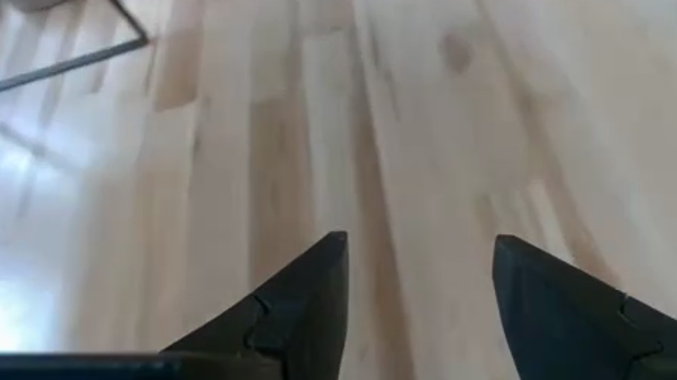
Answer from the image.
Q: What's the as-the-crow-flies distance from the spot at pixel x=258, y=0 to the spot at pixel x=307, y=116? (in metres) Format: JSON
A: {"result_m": 0.148}
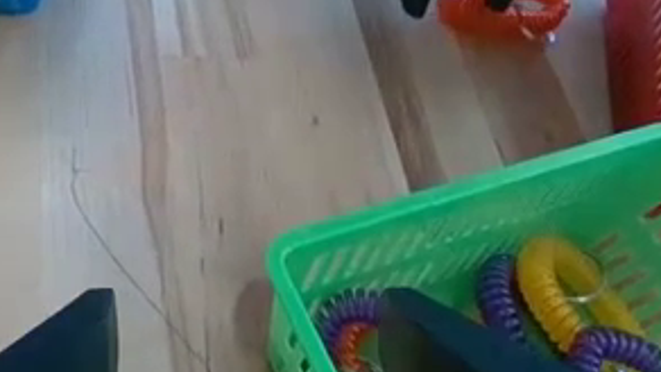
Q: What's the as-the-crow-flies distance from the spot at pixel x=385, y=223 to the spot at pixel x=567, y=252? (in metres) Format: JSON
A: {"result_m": 0.089}
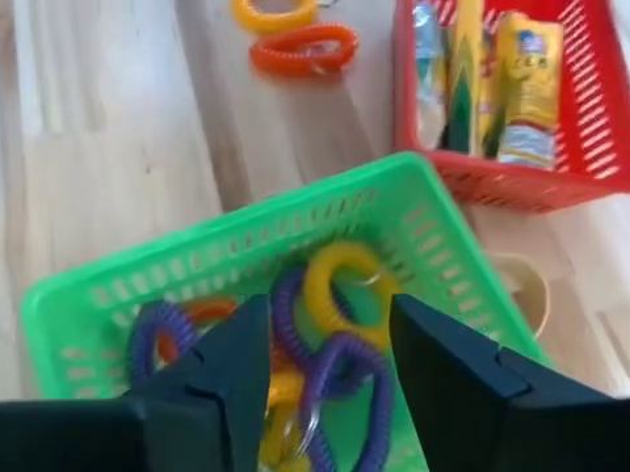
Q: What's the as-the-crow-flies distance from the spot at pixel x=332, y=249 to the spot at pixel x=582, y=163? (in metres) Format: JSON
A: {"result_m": 0.141}
